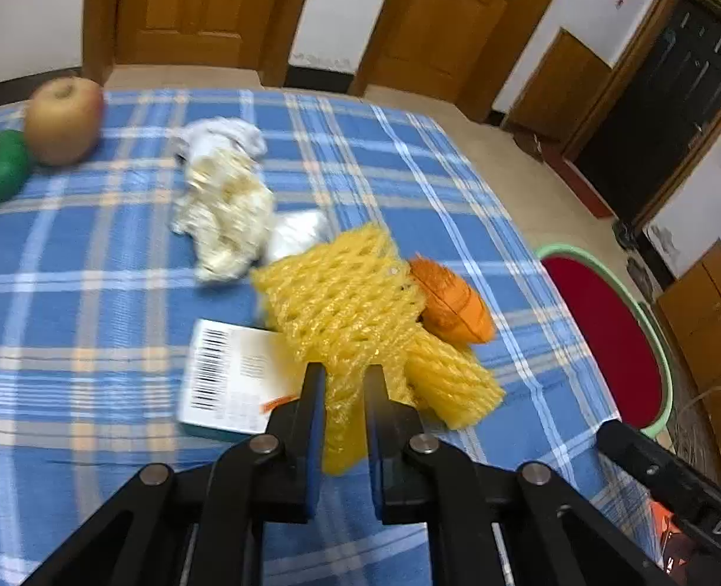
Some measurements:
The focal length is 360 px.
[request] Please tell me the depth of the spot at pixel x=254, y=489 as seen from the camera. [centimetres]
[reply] About 6.3 centimetres from the camera.
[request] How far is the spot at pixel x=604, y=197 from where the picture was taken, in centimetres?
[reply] Estimated at 229.4 centimetres.
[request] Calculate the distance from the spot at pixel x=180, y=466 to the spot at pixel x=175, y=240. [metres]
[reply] Roughly 0.127 metres in a straight line.
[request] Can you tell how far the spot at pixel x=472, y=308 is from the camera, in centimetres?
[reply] It's about 18.2 centimetres away.
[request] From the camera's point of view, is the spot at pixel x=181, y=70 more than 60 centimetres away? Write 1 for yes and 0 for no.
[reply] 1
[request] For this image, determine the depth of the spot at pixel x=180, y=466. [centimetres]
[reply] Its depth is about 12.6 centimetres.
